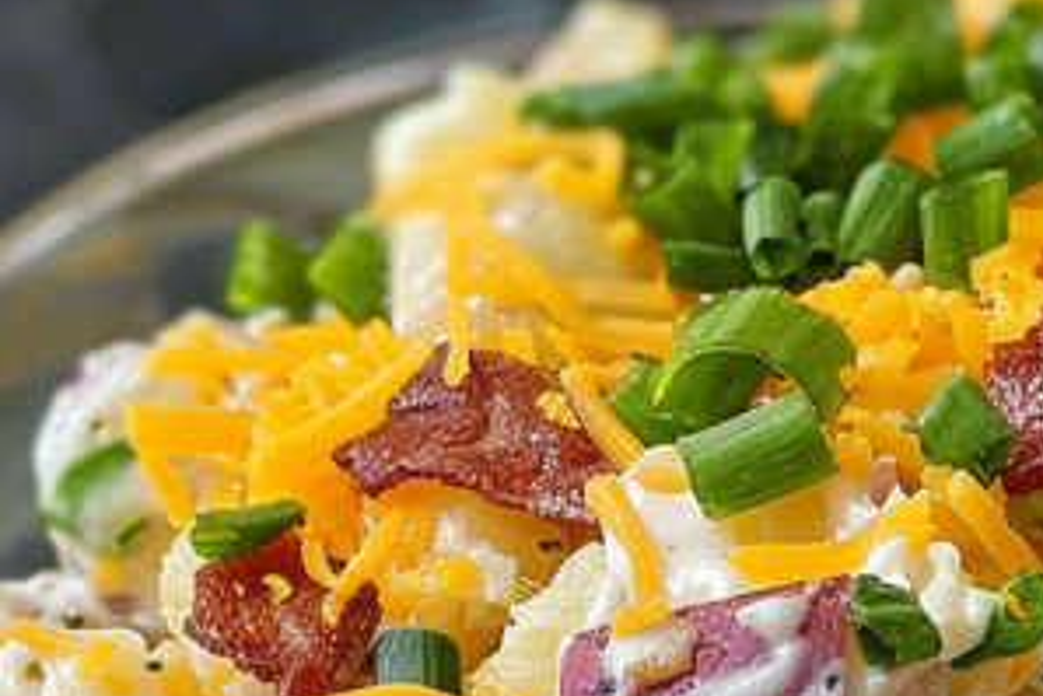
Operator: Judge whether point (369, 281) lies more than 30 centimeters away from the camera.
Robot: yes
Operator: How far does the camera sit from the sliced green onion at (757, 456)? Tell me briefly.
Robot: The distance between the lens and the sliced green onion at (757, 456) is 32.9 centimeters.
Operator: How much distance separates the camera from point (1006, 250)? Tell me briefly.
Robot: The camera sees point (1006, 250) at a depth of 36.2 centimeters.
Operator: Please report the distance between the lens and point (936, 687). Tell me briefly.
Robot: From the viewpoint of this photo, point (936, 687) is 32.7 centimeters away.
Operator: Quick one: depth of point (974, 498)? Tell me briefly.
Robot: Looking through the camera, point (974, 498) is about 33.1 centimeters away.
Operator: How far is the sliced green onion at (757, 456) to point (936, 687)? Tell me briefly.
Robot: Taking depth into account, the sliced green onion at (757, 456) and point (936, 687) are 2.6 centimeters apart.
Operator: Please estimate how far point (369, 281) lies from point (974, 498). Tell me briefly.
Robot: The distance of point (369, 281) from point (974, 498) is about 8.7 centimeters.
